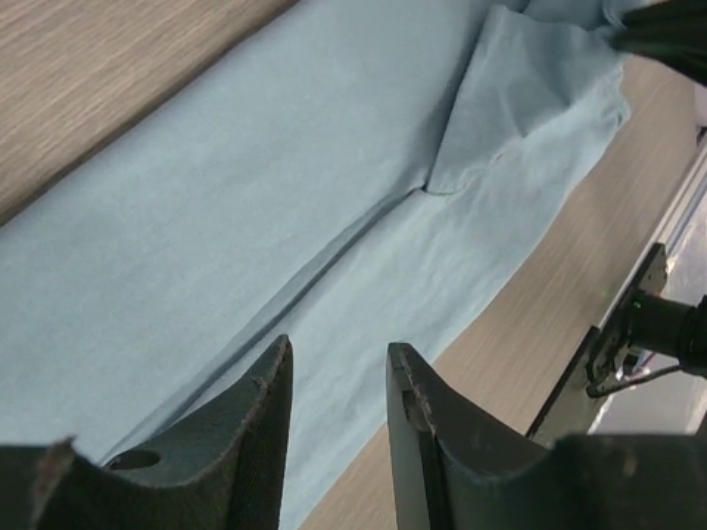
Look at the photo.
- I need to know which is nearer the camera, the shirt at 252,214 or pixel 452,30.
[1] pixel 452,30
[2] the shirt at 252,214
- [2]
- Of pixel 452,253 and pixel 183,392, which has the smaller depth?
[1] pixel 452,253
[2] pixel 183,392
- [2]
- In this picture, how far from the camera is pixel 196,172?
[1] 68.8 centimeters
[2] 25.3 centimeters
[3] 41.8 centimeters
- [2]
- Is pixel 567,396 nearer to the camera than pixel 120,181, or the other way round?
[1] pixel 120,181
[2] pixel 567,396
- [1]
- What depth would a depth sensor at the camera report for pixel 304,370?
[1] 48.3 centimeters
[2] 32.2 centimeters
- [2]
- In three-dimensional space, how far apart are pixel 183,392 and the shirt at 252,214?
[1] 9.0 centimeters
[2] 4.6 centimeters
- [1]
